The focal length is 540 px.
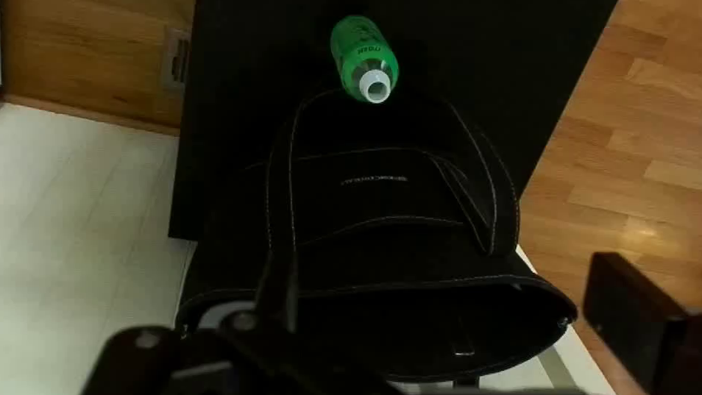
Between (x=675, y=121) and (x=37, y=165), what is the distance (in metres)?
1.44

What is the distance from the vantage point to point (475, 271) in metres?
0.57

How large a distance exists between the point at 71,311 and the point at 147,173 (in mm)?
391

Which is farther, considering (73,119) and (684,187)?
(684,187)

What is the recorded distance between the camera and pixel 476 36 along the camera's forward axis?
753 millimetres

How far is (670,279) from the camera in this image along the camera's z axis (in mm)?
1649

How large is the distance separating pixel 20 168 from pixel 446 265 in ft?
2.66

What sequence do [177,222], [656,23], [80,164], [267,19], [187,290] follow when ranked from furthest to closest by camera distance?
[656,23] > [80,164] > [177,222] > [267,19] > [187,290]

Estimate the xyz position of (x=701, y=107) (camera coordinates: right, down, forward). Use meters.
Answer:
(0.863, -0.221, 1.362)

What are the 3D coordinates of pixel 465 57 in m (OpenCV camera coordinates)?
(0.160, -0.197, 0.767)

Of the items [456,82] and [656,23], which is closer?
[456,82]

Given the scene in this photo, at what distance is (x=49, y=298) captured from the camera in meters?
0.73

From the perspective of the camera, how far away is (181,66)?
1181 mm

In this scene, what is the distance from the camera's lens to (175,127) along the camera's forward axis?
124.8 centimetres

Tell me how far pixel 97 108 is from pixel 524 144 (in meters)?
0.92

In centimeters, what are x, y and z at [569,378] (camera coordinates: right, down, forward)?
(37.4, 31.1, 92.9)

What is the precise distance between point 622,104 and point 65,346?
127.8cm

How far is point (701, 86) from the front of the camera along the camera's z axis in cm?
133.1

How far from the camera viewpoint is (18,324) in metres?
0.68

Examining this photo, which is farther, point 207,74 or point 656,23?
point 656,23

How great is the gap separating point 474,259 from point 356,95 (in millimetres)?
221

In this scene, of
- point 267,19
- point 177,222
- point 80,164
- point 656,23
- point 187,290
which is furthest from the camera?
point 656,23

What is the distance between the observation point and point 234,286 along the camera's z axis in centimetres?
54.7
